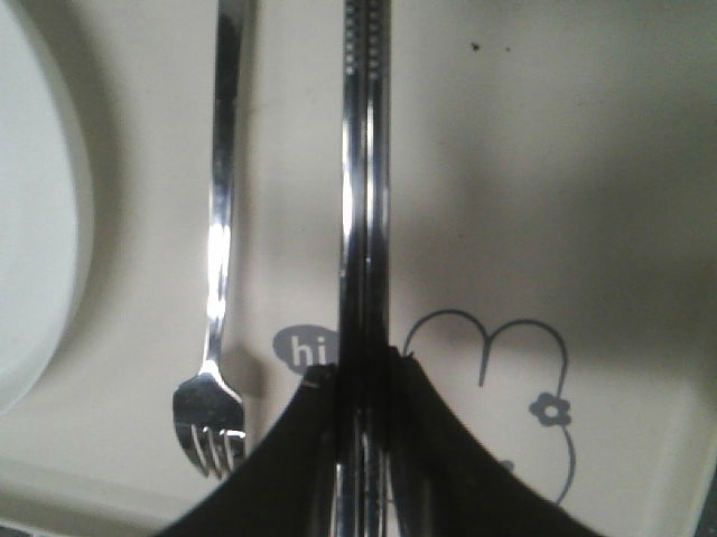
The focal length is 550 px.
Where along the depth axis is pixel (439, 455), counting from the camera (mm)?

Maybe 78 millimeters.

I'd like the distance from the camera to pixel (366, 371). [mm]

I'd say 109 millimeters.

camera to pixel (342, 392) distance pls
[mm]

The depth is 108 millimeters.

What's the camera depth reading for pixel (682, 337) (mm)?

Roughly 154 millimeters from the viewpoint.

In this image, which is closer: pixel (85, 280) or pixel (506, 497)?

Looks like pixel (506, 497).

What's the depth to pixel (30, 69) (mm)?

Its depth is about 166 millimeters.

